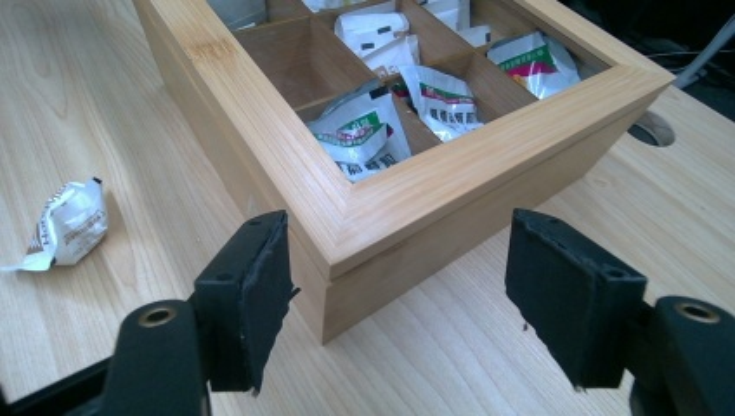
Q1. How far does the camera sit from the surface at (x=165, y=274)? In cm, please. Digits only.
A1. 19.9

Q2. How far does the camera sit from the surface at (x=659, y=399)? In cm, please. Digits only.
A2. 6.0

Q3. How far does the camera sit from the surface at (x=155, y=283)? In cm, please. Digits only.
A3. 19.6

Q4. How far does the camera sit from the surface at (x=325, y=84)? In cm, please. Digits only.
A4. 23.8

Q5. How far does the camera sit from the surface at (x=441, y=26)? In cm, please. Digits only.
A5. 23.4

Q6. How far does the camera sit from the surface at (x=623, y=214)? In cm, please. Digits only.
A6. 26.4

